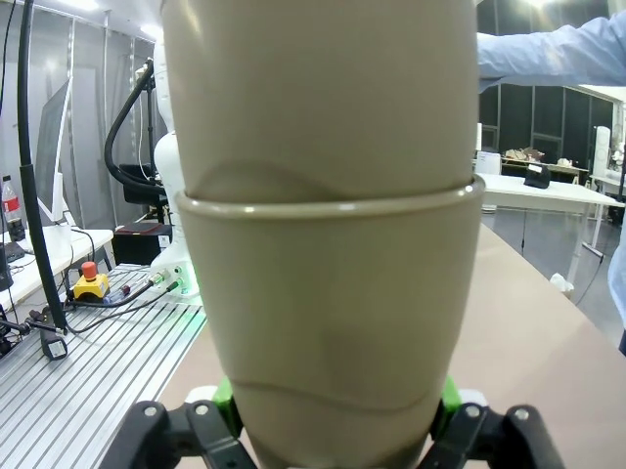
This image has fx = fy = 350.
camera-to-gripped cup @ x=328, y=322 distance: 66 millimeters
the spot at x=102, y=269 distance from lens: 2152 millimeters
camera depth of the spot at x=199, y=246: 69 millimeters
farther from viewpoint the spot at x=511, y=192 vs the spot at x=167, y=354: the spot at x=511, y=192
the spot at x=285, y=339 depth (from camera): 69 millimeters
more distant: the spot at x=282, y=65 or the spot at x=404, y=393: the spot at x=404, y=393
